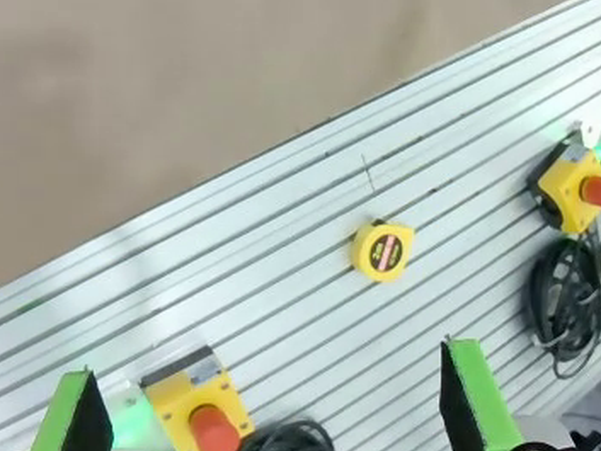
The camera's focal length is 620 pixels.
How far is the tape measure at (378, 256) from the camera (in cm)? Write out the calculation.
Real span ≈ 5.8 cm
Opposite edges: (373, 279), (387, 223)
Apparent span = √((387 - 373)² + (279 - 223)²) = 58 px
Distance = focal length × real span / apparent span = 620 × 5.8 / 58 = 62.0 cm
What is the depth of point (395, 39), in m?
0.433
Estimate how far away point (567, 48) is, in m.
0.678
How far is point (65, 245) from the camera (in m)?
0.374
